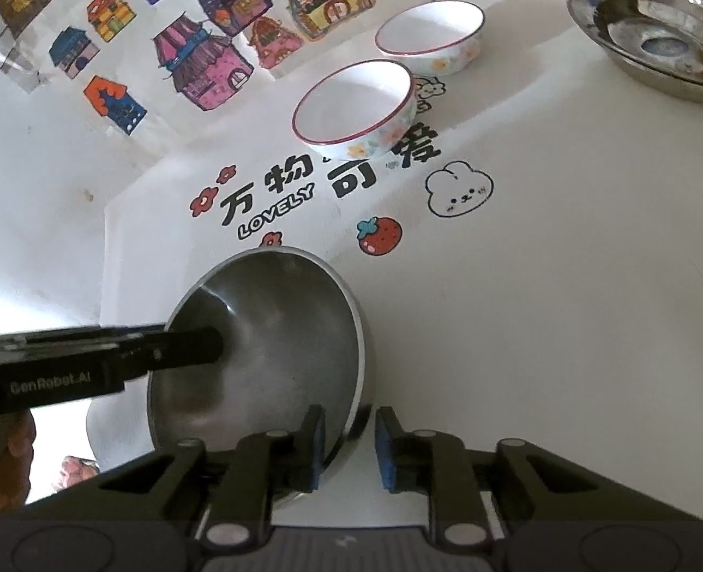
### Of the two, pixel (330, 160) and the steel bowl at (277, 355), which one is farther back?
Pixel (330, 160)

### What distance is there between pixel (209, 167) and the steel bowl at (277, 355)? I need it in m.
Roughly 0.251 meters

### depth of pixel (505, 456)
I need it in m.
Roughly 0.080 meters

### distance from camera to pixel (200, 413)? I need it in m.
Roughly 0.181 meters

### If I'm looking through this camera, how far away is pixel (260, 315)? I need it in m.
Roughly 0.193 meters

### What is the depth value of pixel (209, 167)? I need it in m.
Roughly 0.363 meters

